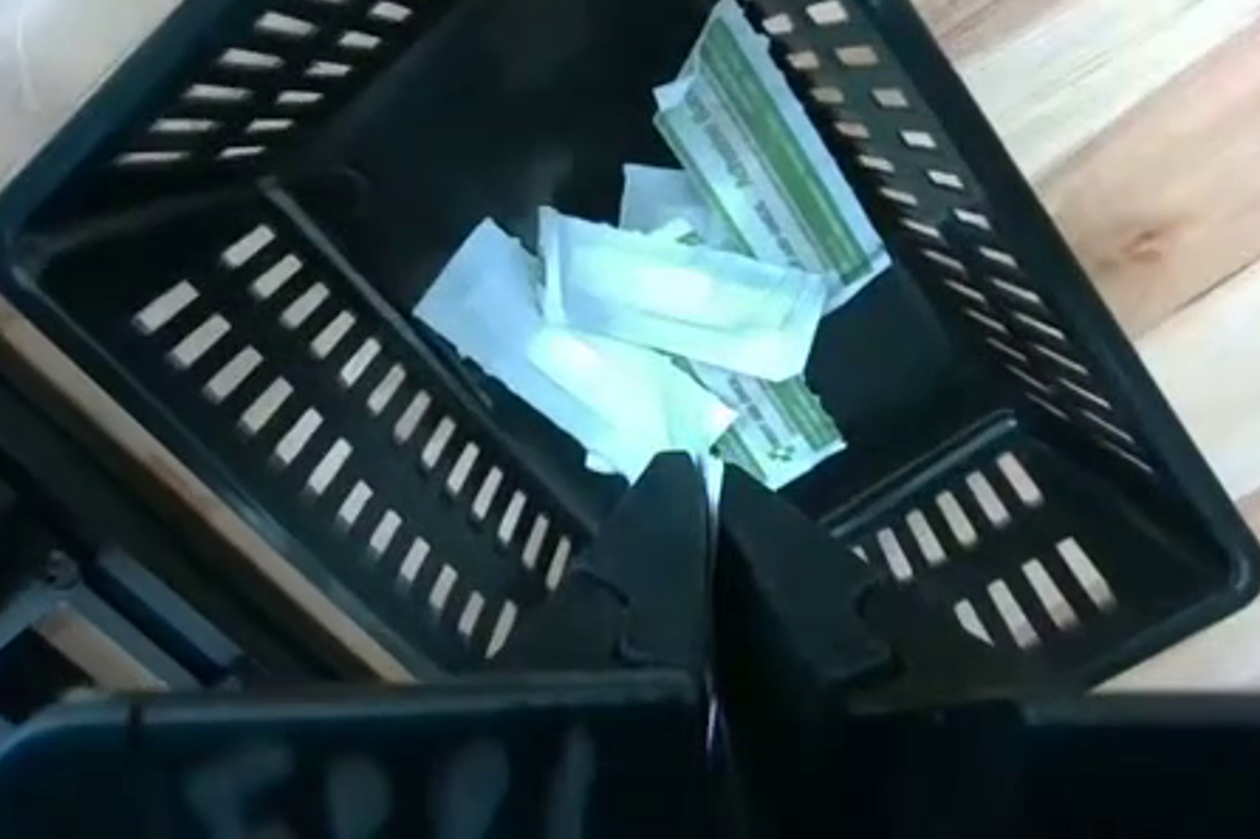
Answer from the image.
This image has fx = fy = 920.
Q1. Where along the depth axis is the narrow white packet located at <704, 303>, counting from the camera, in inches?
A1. ~6.5 in.

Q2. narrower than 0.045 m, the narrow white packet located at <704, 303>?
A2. Yes.

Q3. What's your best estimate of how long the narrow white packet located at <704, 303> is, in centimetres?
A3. ~5.1 cm.

